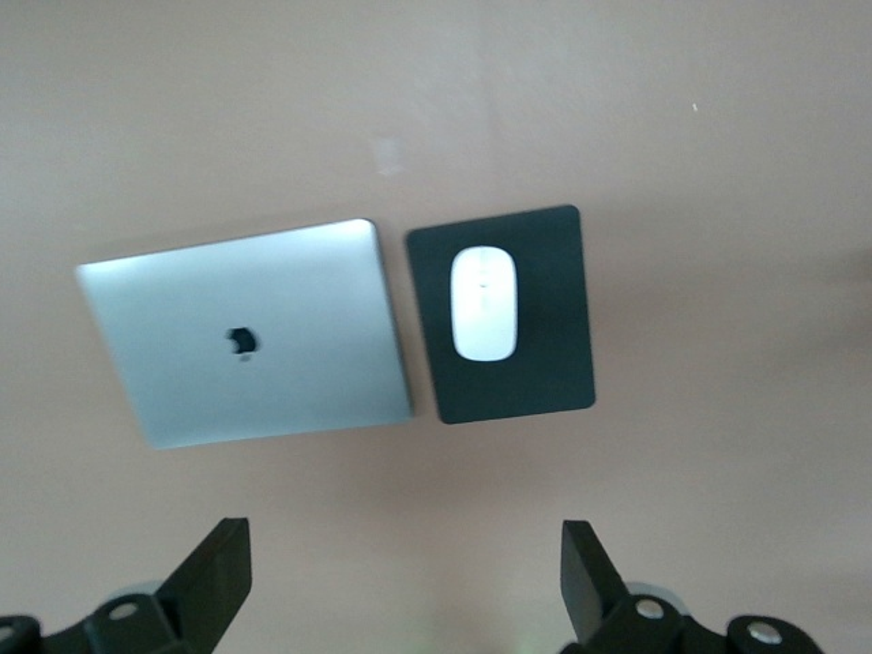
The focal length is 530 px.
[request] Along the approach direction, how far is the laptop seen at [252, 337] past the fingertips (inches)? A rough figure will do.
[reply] 14 in or so.
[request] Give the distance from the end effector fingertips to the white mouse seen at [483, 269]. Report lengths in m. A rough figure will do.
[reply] It's 0.35 m.
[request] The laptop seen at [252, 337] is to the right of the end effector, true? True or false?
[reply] false
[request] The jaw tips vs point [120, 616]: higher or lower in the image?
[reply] In the image, the jaw tips appear higher than point [120, 616].
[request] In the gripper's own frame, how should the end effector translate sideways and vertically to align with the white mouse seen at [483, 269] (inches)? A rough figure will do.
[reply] Go 2 in right and 4 in up.
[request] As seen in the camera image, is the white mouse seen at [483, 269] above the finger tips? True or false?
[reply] True.
